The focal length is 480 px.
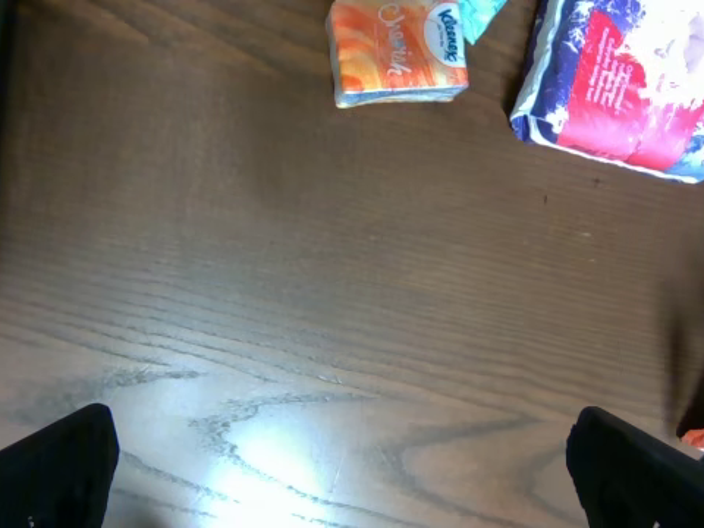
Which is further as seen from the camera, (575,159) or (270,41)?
(575,159)

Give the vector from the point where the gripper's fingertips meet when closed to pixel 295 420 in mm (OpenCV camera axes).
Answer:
(-32, 64, 203)

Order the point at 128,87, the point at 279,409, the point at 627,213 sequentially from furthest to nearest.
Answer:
the point at 627,213
the point at 279,409
the point at 128,87

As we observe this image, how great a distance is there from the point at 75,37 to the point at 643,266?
1.246ft

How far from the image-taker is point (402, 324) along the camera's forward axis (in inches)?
11.95

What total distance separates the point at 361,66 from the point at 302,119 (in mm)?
48

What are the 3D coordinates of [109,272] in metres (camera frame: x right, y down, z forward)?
(-0.141, 0.005, 0.272)

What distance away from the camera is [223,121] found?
274 millimetres

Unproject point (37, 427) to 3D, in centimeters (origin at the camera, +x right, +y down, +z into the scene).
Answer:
(-18.5, 9.6, 27.3)

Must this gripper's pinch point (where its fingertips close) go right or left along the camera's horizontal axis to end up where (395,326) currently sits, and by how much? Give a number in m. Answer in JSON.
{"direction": "right", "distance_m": 0.031}

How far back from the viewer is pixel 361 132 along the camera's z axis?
28.8cm

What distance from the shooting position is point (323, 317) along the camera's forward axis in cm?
29.5

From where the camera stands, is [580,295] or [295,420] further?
[580,295]

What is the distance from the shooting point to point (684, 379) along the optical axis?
34.1 cm

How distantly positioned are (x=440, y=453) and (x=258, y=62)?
271mm

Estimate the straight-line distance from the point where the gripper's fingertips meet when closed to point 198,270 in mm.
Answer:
206

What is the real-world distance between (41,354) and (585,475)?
0.287m

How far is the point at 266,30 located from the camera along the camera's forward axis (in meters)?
0.273

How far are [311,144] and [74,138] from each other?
0.440 feet

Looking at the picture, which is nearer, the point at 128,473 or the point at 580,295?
the point at 128,473

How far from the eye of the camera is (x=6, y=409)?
0.882 ft

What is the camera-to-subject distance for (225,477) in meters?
0.294

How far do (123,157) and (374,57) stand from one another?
0.496 feet

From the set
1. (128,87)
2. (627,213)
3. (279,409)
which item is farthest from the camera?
(627,213)

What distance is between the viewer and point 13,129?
0.257 metres

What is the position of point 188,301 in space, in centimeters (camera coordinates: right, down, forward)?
(-9.7, 2.2, 28.0)

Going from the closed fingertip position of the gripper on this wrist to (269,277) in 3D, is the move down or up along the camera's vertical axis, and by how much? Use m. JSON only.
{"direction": "up", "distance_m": 0.025}
